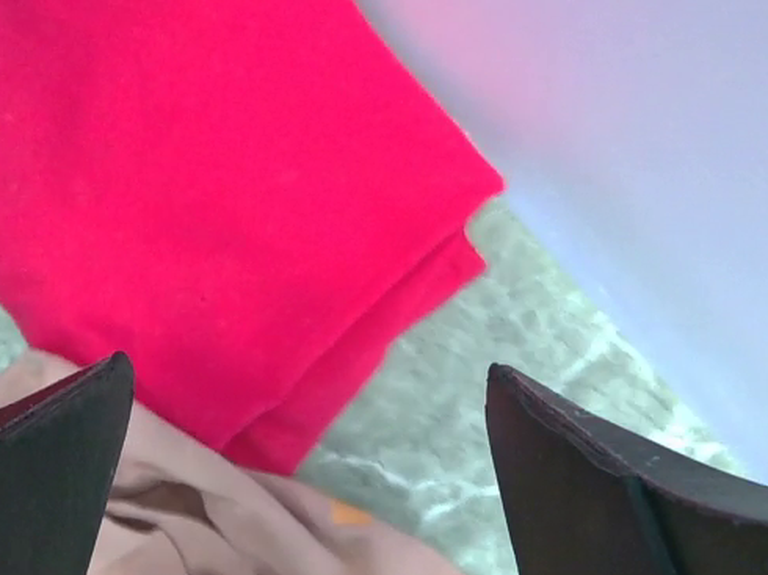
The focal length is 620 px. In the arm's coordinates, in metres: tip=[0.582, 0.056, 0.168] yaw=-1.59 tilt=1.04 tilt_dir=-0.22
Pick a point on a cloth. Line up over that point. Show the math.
Cloth: pixel (151, 124)
Spot straight below the gripper: (228, 375)
Error right in the image ~ -0.037 m
Error up in the image ~ 0.108 m
Image right, in the arm's axes = (cos(yaw), sin(yaw)) = (cos(-1.59), sin(-1.59)) = (-0.019, -1.000)
Image up, in the arm's axes = (-sin(yaw), cos(yaw)) = (1.000, -0.019)
Move = error right * image right + error up * image up = -0.037 * (-0.019, -1.000) + 0.108 * (1.000, -0.019) = (0.109, 0.035) m
Goal = tip + move = (0.582, 0.056) + (0.109, 0.035) = (0.691, 0.091) m
Length of the move = sqrt(0.109**2 + 0.035**2) = 0.114 m
Lined up already (within 0.02 m)? 0.114 >= 0.02, so no
